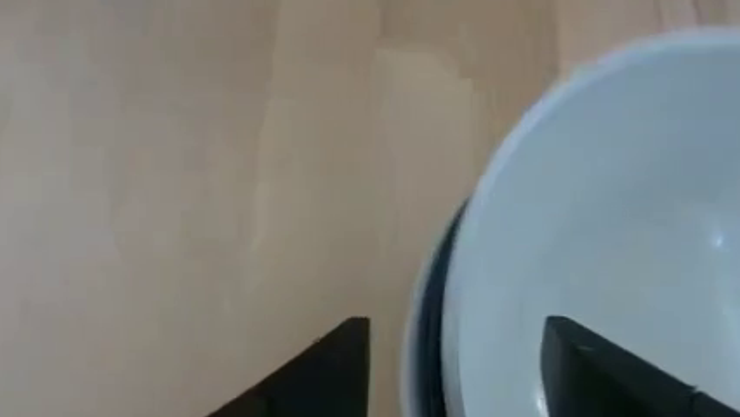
how far between the spot at (145, 270) and the spot at (362, 58)
[millimetres]
Answer:
134 mm
Estimate how far from the lens the spot at (151, 164) is. [millimetres]
Answer:
229 mm
How far away does the spot at (145, 270) sit from the point where this was shot, in millimetres?
Answer:
214 mm
How far off is the spot at (235, 285) from whoever took this picture, in millimetres?
Answer:
219 mm
Does the spot at (600, 353) or the spot at (363, 117) sit farther from the camera?
Answer:
the spot at (363, 117)
How far is the spot at (363, 301) from where the picture was taken, in millimetres?
Answer:
226 mm
Tell me the distance between the camera and the spot at (362, 58). [millimetres]
Answer:
268 mm
